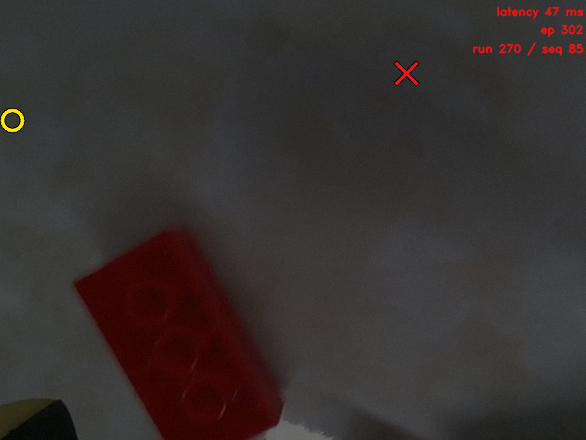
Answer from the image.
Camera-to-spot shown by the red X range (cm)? Close to 16.5 cm.
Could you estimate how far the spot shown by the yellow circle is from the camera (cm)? 17.9 cm, roughly.
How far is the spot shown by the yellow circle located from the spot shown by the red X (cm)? I get 12.5 cm.
